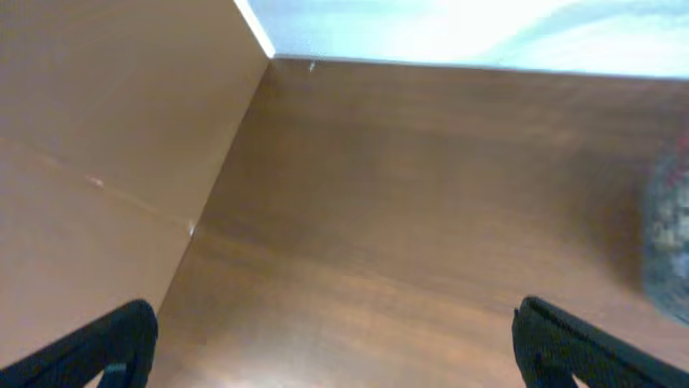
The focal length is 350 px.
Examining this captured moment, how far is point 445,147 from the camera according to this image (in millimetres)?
604

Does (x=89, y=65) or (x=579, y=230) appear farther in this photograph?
(x=579, y=230)

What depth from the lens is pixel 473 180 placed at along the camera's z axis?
569 mm

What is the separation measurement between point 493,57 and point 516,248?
0.340 m

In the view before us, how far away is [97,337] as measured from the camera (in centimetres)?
6.9

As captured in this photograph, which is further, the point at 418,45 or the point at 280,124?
the point at 280,124

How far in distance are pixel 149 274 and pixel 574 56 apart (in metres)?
0.797

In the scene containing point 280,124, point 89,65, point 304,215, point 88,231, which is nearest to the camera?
point 89,65

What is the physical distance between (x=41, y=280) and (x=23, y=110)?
213 mm

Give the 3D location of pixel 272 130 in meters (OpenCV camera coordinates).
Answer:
(-0.149, -0.132, 0.714)

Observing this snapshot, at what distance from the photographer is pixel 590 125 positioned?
554 millimetres

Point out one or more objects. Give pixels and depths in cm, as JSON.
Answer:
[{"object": "tan panel", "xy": [97, 140], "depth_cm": 47.6}]

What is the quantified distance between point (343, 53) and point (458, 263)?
1.566ft

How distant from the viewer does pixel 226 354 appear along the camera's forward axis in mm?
561

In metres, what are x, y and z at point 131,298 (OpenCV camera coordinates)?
(-0.351, 0.168, 0.569)

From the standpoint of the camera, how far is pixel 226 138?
715 millimetres

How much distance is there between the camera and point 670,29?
482 mm

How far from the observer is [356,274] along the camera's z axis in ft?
1.829
